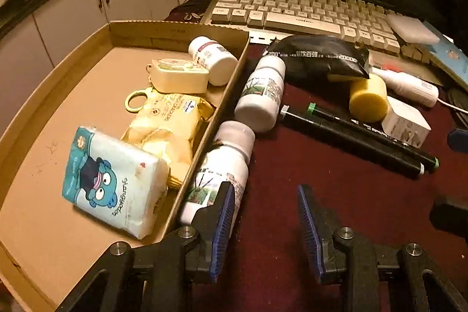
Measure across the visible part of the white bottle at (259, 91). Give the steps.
Actual span ≈ 3.2 cm
Opposite edges: (245, 85), (280, 100)
Span in the image = √((280 - 245)² + (100 - 85)²) = 38 px
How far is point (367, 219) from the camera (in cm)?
15.9
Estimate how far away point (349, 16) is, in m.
0.32
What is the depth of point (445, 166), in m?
0.20
